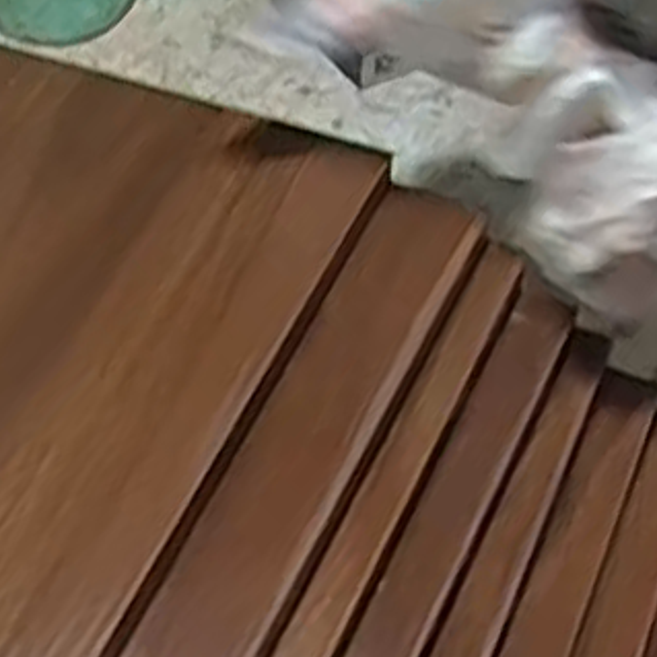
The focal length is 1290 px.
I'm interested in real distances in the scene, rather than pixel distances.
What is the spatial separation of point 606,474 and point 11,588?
21.3 cm

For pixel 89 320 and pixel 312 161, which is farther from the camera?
pixel 312 161

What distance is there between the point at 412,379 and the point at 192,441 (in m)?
0.079

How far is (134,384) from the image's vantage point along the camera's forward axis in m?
0.387

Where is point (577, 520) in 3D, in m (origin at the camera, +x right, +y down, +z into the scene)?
(0.084, 0.064, 0.441)

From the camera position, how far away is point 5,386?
38.7 centimetres

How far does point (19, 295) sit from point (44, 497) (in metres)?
0.077

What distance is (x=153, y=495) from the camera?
0.364 meters

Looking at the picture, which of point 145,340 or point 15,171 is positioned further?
point 15,171

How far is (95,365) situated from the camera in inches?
15.39

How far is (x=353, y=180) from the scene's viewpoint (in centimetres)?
45.1

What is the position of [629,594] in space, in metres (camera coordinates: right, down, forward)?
(0.101, 0.089, 0.441)

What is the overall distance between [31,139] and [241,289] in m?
0.103

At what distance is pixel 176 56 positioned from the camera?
726 millimetres

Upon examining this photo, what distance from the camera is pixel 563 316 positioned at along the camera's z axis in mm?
467

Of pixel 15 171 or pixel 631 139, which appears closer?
pixel 631 139

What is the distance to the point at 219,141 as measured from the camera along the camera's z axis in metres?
0.463

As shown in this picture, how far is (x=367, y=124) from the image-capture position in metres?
0.694

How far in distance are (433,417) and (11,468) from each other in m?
0.131

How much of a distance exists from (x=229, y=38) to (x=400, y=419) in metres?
0.386

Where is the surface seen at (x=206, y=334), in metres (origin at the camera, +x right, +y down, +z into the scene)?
(-0.038, 0.002, 0.402)
